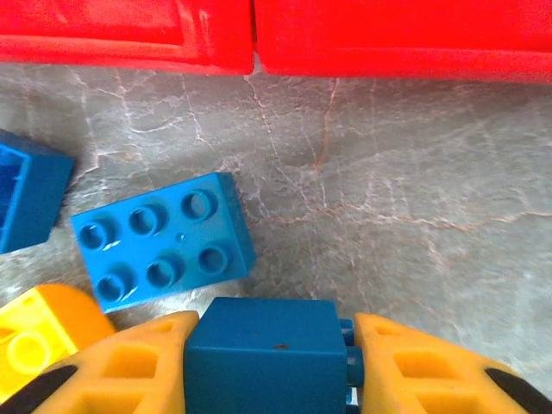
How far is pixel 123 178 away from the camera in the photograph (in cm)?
11.8

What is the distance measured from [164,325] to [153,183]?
5.4 cm

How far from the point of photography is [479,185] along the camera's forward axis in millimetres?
110

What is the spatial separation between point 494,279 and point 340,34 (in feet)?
0.31

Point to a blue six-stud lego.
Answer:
(164, 246)

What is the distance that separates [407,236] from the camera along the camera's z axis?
11.3 centimetres

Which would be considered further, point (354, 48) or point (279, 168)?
point (279, 168)

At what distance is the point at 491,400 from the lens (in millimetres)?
55

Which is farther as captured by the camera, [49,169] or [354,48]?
[49,169]

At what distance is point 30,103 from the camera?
0.12m

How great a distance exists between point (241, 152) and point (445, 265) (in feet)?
0.26

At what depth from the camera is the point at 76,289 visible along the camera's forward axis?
114mm

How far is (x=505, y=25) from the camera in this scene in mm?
69

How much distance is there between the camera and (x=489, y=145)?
0.356 feet

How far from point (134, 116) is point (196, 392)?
8.9 centimetres

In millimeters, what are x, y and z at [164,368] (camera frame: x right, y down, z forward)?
(-22, 31, 63)

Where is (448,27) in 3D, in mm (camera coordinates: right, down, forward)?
(36, -37, 70)
